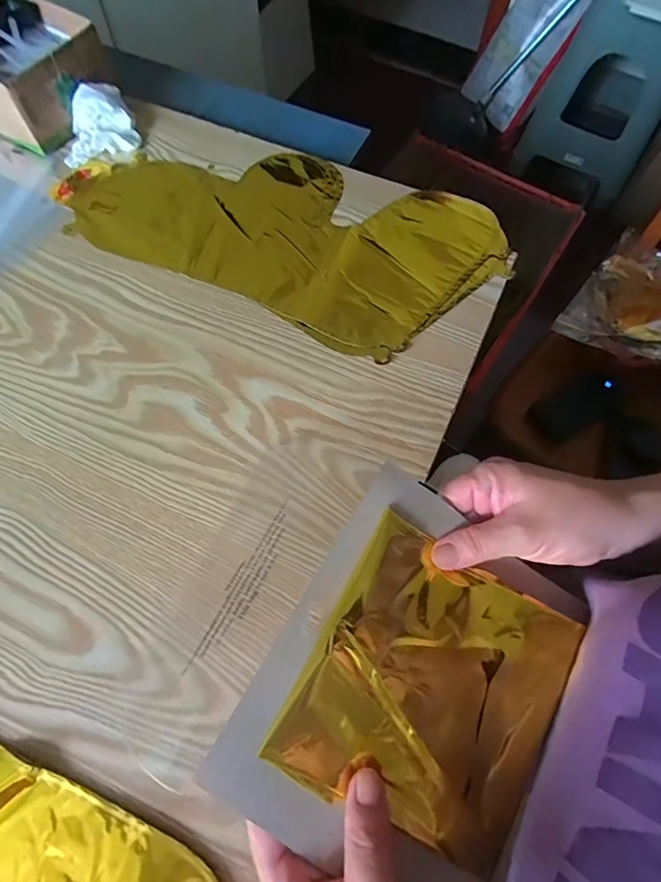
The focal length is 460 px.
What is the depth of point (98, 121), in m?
0.470
